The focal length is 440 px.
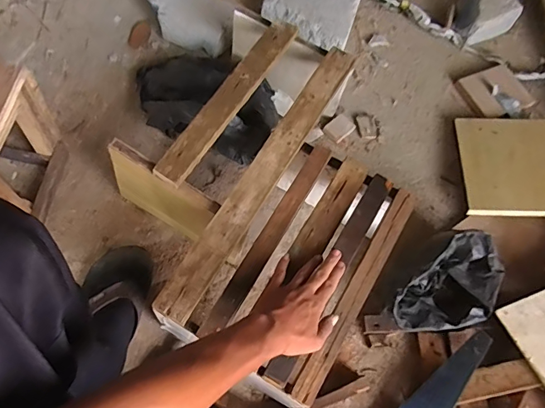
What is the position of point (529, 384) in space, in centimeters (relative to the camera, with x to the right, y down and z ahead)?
(40.5, 28.8, 71.8)

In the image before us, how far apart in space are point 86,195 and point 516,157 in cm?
84.3

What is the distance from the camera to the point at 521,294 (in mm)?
779

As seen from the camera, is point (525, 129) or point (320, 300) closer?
point (320, 300)

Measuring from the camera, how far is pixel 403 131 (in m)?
0.968

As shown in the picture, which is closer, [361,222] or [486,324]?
[361,222]

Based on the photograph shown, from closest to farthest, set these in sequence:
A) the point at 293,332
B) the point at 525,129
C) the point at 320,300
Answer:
the point at 293,332 < the point at 320,300 < the point at 525,129

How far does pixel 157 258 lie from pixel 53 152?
0.286 m

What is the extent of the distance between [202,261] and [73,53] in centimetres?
62.7

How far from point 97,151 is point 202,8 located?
0.371m

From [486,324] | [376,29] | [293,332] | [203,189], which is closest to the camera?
[293,332]

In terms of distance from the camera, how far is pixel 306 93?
2.505 ft

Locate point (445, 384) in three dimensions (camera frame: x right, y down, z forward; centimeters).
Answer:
(27.4, 28.9, 70.9)

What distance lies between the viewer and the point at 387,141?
3.120ft

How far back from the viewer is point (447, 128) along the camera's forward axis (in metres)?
0.978

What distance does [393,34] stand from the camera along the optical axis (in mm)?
1086

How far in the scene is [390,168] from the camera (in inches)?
36.60

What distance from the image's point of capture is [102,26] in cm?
99.3

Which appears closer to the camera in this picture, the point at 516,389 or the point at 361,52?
the point at 516,389

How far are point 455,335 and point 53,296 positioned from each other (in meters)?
0.663

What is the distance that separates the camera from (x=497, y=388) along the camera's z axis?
718mm

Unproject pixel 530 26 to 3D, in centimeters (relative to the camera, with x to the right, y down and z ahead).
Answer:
(59.6, -41.0, 112.1)

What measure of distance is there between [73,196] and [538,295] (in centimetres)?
84.6
